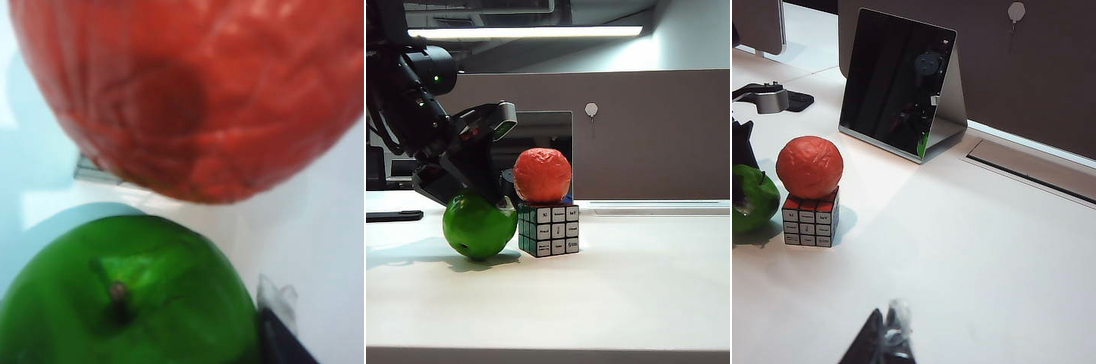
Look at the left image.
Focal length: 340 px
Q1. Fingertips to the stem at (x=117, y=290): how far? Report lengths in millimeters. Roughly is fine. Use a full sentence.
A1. From the end effector fingertips to the stem at (x=117, y=290) it is 10 millimeters.

